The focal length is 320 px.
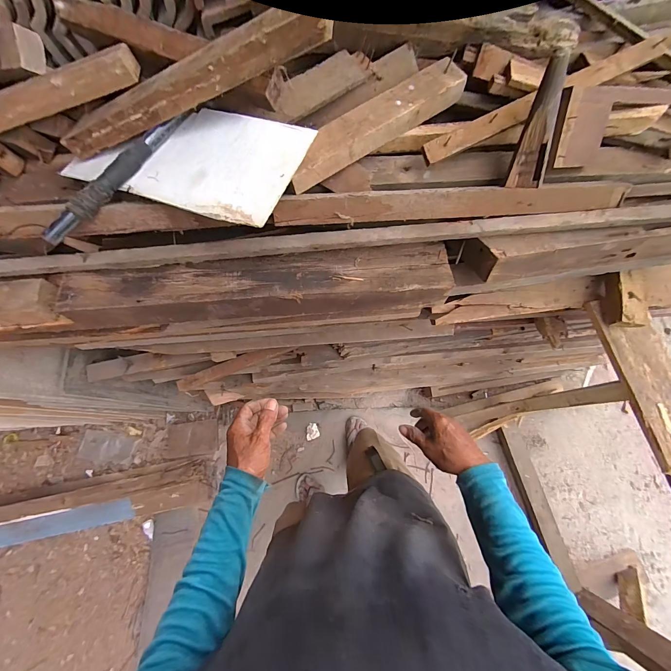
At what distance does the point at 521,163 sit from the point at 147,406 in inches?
49.37

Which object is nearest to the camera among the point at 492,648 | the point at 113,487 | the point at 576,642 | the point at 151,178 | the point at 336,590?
the point at 492,648

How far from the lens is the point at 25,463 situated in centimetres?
129.4

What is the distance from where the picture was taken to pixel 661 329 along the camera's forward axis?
5.462ft

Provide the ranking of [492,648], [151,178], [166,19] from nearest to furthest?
[492,648] < [151,178] < [166,19]

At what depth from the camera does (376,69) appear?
54.6 centimetres

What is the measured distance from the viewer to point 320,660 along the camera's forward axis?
7.29 inches

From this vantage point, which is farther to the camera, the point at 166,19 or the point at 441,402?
the point at 441,402

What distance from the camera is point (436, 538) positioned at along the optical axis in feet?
1.569

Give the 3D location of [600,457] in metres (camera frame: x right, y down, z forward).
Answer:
(1.151, 0.531, 1.378)

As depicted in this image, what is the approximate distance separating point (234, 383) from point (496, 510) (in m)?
0.937

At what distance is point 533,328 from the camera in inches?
39.20

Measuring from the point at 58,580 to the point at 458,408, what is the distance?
1695 millimetres

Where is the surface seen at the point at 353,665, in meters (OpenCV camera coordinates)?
(0.010, 0.186, 0.179)

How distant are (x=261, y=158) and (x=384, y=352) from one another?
68.7cm

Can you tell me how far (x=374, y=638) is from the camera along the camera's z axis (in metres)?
0.199

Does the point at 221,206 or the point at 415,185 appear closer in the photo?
the point at 221,206

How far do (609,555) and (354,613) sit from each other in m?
1.679

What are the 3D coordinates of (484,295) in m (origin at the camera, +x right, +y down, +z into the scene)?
(0.348, -0.094, 0.741)

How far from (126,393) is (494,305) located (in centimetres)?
110.9

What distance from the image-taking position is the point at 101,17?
49.5 centimetres

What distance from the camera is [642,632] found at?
94.0 cm

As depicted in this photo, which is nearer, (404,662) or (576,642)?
(404,662)
